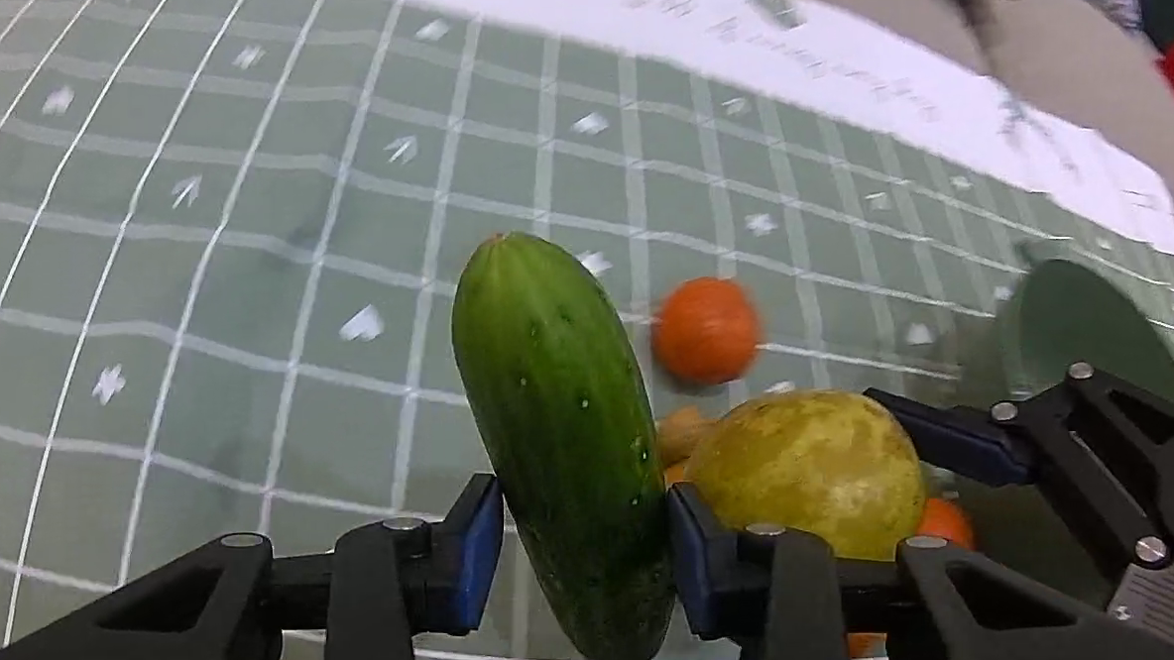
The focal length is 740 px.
Which horizontal direction in the frame leads the yellow-green fruit located at (x=827, y=465) to the cucumber?
Answer: left
To reach the yellow-green fruit located at (x=827, y=465), which is stationary, would the smooth round orange located at (x=706, y=326) move closer to the camera or farther from the camera?
Answer: closer
If the fingers spread to 1 cm, is the cucumber too wide for them? Write 1 for yes and 0 for no.
Answer: 1
Which is true of the smooth round orange located at (x=706, y=326) compared with the cucumber: it is farther from the camera, or it is closer to the camera?
Answer: farther
With the cucumber as the fixed target, is the yellow-green fruit located at (x=827, y=465) moved down or up in the image?
Answer: up
Assuming the smooth round orange located at (x=706, y=326) stays put, should the yellow-green fruit located at (x=827, y=465) be carried down or up in the picture to reach it?
Answer: up
Compared with 2 cm, is the smooth round orange located at (x=706, y=326) narrower? Write 1 for yes and 0 for no.
Answer: 0
